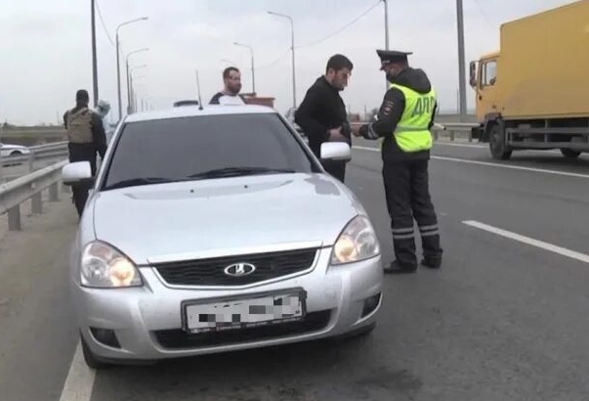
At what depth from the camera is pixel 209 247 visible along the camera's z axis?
3.83 m

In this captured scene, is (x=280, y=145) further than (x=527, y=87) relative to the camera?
No

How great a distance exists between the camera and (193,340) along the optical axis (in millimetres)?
3835

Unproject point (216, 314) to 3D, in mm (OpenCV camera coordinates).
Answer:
(-386, 561, 3776)

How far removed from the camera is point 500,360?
4.38 metres

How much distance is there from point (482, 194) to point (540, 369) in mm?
8460

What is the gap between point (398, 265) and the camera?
21.7 feet

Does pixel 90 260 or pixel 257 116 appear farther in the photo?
pixel 257 116

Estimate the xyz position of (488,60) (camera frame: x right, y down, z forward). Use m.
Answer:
(5.19, -3.74, 20.46)

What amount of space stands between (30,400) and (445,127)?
93.4 ft

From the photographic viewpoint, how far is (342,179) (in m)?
7.14

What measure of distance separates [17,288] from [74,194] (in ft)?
12.0

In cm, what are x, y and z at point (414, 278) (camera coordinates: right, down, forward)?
(101, 65, 647)

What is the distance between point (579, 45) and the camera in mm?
16145

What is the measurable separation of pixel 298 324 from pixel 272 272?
30 cm

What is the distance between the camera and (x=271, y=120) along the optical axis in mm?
5705

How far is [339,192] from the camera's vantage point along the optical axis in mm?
4718

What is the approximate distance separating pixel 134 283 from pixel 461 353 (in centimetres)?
197

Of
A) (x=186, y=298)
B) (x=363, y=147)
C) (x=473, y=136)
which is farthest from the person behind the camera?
(x=363, y=147)

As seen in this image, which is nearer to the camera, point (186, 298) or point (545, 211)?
point (186, 298)

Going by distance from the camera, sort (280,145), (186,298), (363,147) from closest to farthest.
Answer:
(186,298) → (280,145) → (363,147)

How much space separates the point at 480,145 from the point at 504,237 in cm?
2144

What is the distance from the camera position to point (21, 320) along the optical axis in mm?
5755
